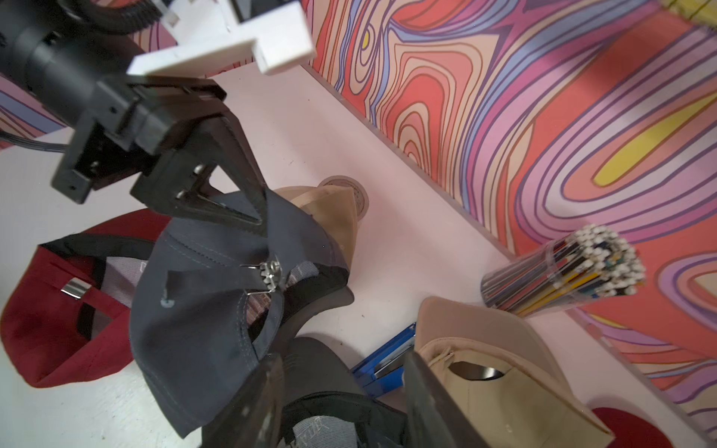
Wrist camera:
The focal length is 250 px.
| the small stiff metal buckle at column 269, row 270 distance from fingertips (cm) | 9.2 |
